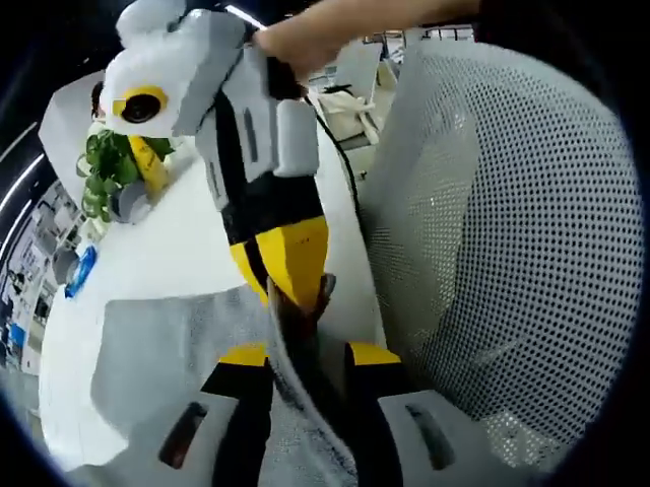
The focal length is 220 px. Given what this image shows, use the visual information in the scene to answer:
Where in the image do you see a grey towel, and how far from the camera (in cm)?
[152, 345], 16.2 cm

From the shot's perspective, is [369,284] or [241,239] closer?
[241,239]

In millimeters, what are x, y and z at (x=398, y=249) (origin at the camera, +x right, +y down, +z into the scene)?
(60, 2, 151)

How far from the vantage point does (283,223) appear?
0.260ft

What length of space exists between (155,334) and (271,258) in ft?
0.66

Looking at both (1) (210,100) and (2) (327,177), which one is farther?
(2) (327,177)

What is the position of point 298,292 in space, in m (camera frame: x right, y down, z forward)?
(-0.008, 0.019, 0.088)

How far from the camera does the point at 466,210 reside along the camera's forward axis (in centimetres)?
8.8

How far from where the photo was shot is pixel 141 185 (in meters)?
0.37

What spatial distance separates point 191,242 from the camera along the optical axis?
0.848ft

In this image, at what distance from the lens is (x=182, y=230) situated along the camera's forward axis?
0.28 meters

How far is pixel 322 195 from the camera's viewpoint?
263 mm

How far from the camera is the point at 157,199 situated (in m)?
0.41

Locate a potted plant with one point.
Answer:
[112, 167]

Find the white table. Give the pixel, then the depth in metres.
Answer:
(193, 233), 0.271 metres

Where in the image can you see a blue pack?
[79,274]

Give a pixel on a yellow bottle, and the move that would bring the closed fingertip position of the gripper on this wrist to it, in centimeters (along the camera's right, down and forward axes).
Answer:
[152, 167], offset (-41.0, -24.8, 27.2)

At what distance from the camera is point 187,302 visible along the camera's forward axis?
192mm

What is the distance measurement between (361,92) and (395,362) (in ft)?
3.70

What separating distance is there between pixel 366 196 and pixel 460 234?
0.14 meters

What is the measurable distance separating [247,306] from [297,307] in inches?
3.99

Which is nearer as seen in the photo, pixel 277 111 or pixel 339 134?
pixel 277 111
